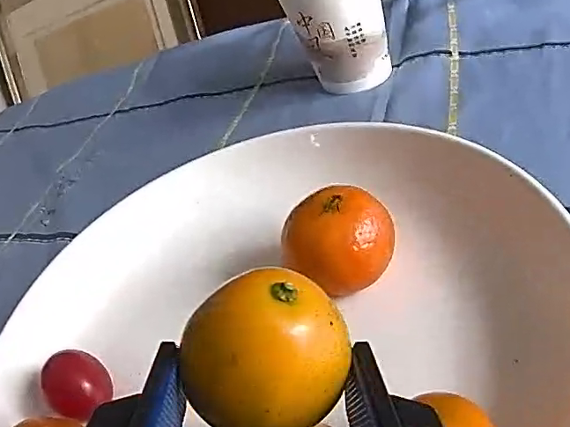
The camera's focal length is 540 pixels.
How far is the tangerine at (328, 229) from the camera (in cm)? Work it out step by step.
Actual size: about 4.5 cm
Opposite edges: (294, 206), (387, 269)
Size in the image = sqrt((387 - 294)^2 + (269 - 206)^2) = 112 px
Distance from the camera = focal length * actual size / size in the image = 540 * 4.5 / 112 = 21.7 cm
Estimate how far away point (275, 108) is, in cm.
38.3
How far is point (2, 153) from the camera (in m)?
0.526
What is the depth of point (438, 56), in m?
0.356
